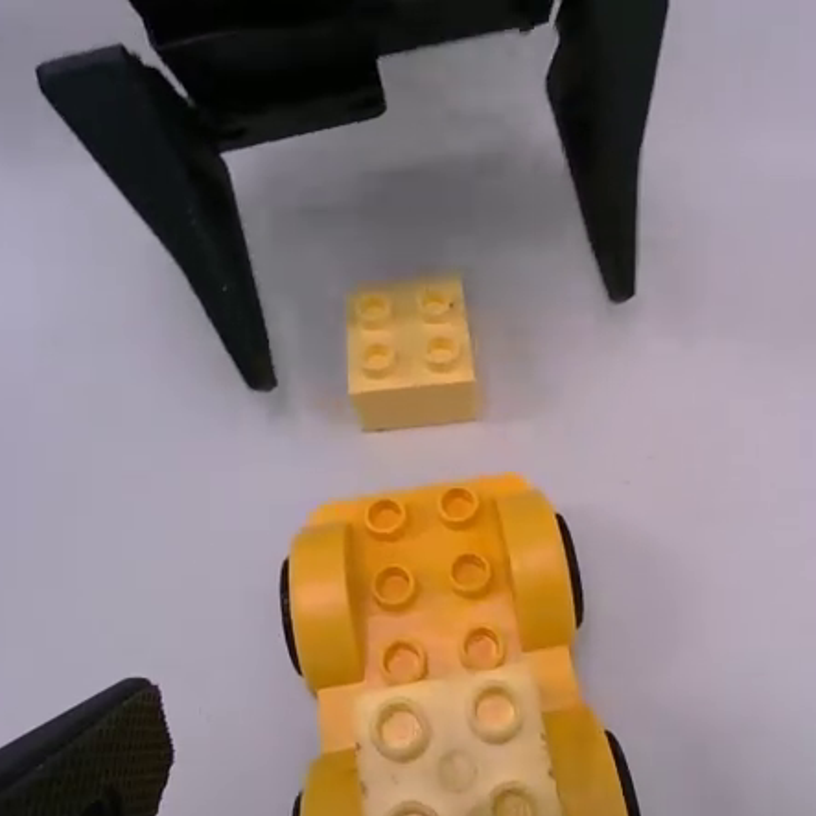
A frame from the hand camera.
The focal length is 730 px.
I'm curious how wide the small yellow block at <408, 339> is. approximately 3.3cm
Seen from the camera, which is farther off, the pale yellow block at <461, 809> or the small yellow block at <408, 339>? the small yellow block
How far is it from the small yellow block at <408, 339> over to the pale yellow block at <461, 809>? approximately 11.6cm
